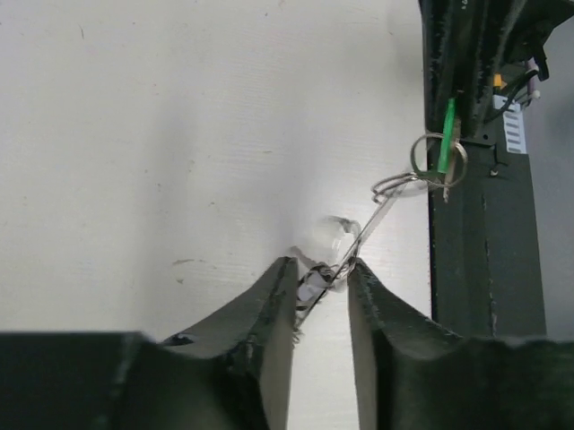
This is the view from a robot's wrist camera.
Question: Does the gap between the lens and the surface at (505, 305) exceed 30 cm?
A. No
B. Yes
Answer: B

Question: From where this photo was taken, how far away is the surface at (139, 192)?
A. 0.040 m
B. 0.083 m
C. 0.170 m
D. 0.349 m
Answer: D

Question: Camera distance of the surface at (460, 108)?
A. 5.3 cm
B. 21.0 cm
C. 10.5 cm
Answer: C

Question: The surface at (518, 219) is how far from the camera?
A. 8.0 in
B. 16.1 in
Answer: B

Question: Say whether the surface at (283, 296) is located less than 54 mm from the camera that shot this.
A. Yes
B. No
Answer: B

